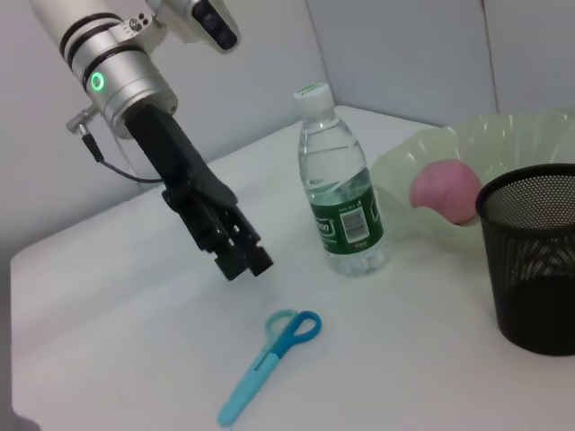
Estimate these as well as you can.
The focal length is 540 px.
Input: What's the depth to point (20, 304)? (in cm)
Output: Approximately 66.8 centimetres.
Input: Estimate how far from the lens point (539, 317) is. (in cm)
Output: Approximately 35.3 centimetres.
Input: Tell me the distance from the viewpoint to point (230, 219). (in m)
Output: Approximately 0.420 metres.
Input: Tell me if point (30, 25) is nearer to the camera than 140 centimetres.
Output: Yes.
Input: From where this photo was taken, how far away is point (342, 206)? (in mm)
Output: Approximately 468 millimetres.
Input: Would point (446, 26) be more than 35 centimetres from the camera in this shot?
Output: Yes.
